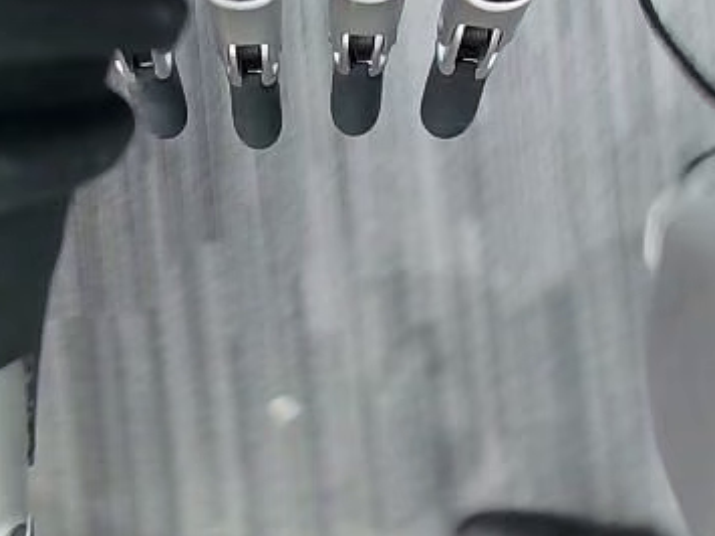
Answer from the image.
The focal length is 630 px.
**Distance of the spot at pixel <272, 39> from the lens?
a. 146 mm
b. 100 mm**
a. 146 mm

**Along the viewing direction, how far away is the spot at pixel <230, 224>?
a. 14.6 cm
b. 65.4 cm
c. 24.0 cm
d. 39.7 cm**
b. 65.4 cm

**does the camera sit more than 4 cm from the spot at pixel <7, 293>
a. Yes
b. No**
a. Yes

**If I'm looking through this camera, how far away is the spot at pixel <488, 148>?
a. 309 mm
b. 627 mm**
b. 627 mm

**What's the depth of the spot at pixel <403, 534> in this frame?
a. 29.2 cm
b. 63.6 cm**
b. 63.6 cm

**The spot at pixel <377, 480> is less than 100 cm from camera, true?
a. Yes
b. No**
a. Yes

